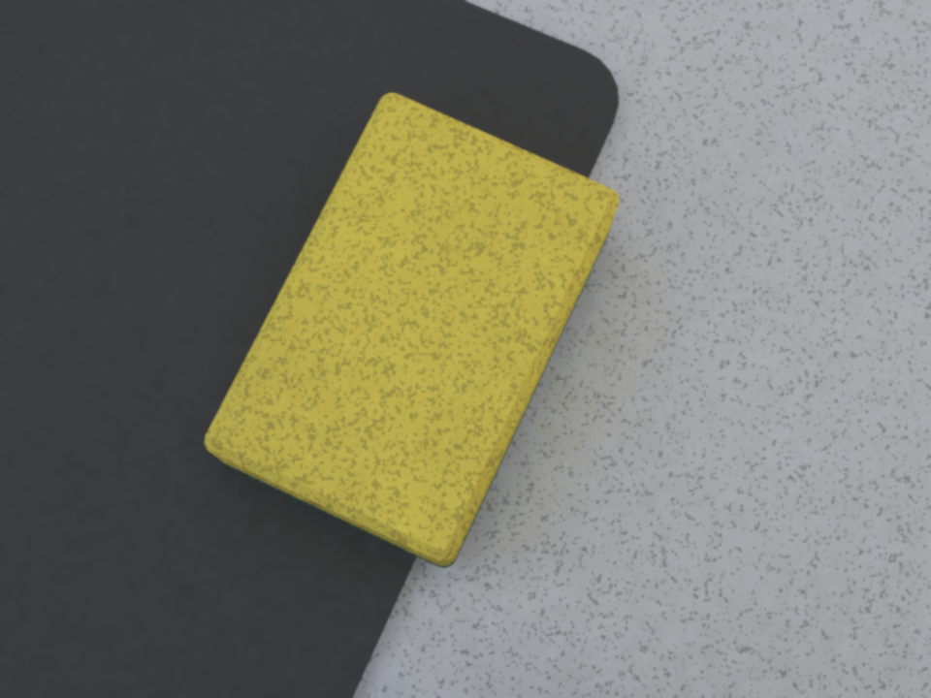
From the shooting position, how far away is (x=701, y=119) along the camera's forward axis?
317mm

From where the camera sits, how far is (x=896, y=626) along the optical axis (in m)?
0.291

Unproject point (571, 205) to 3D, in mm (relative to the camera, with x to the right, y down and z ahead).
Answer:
(22, -30, 284)

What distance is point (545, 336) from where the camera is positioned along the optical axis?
278 millimetres

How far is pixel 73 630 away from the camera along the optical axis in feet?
0.946

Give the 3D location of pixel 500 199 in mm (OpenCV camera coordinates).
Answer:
(7, -32, 284)

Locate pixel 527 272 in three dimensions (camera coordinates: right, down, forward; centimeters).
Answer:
(1.3, -1.6, 28.1)

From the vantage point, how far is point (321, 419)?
0.899ft

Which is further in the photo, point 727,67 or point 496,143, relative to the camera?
point 727,67

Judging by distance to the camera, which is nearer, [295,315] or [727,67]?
[295,315]

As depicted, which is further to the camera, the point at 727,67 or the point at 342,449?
the point at 727,67

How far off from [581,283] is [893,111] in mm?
94

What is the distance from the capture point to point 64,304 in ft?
0.998

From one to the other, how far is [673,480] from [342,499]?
7.6 centimetres

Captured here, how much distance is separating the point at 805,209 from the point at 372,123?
0.335ft

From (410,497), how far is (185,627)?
6.0cm

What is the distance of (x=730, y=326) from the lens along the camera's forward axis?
306 mm

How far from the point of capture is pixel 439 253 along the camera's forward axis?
0.924 ft

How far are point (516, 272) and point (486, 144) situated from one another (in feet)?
0.095

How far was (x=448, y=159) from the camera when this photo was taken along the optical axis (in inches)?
11.27

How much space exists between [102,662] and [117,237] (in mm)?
94
